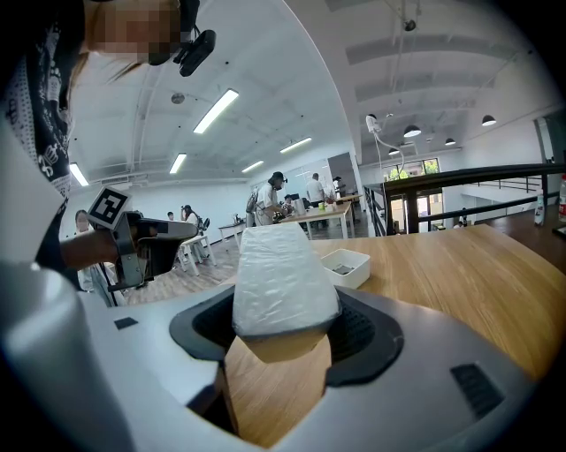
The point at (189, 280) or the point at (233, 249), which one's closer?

The point at (189, 280).

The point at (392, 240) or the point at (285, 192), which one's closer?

The point at (392, 240).

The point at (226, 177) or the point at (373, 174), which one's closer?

The point at (373, 174).

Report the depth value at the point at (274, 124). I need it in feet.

12.6 ft.

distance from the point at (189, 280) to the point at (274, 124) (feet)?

16.4 ft.

